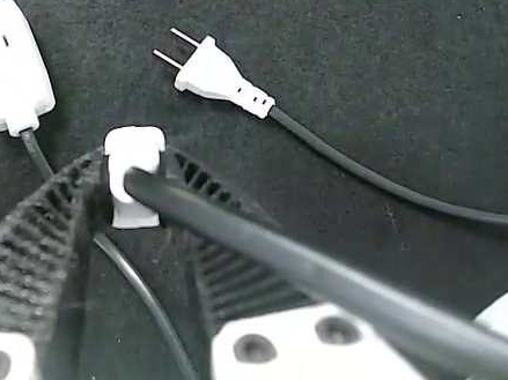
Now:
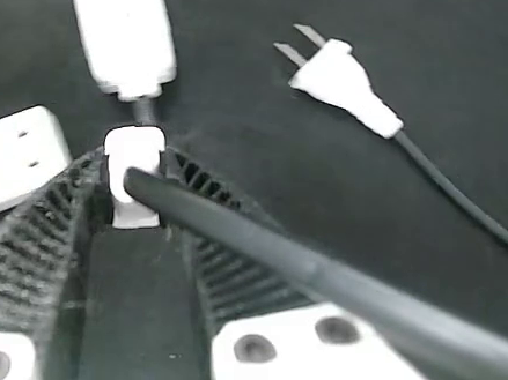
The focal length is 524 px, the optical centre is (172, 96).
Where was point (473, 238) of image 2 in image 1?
[359, 194]
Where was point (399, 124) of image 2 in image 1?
[272, 101]
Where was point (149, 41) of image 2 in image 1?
[25, 73]
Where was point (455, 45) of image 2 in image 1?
[315, 19]
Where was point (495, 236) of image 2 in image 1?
[379, 188]
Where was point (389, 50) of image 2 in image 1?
[257, 35]
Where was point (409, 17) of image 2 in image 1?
[270, 1]
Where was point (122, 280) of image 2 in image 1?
hidden
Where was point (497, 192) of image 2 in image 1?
[373, 147]
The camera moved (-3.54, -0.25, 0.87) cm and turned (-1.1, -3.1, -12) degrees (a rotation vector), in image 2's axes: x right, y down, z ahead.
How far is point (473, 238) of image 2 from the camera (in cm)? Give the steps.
In image 1: (359, 194)
Lens distortion: small
Without the rotation = (359, 194) rotated by (1.1, 3.1, 12) degrees = (367, 226)
Parallax in x = 367 − 473 = -106 px
Pixels from centre = 367 − 172 = 195 px
Depth = (focal length × move right − pixels from centre × move ahead) ÷ parallax = (524 × (-3.54) − 195 × 0.87) ÷ (-106) = (-1854.96 − 169.65) ÷ (-106) = -2024.61 ÷ (-106) = 19.1 cm
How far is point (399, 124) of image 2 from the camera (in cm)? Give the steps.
In image 1: (272, 101)
Lens distortion: small
Without the rotation = (272, 101) rotated by (1.1, 3.1, 12) degrees = (299, 115)
Parallax in x = 299 − 399 = -100 px
Pixels from centre = 299 − 172 = 127 px
Depth = (focal length × move right − pixels from centre × move ahead) ÷ parallax = (524 × (-3.54) − 127 × 0.87) ÷ (-100) = (-1854.96 − 110.49) ÷ (-100) = -1965.45 ÷ (-100) = 19.7 cm
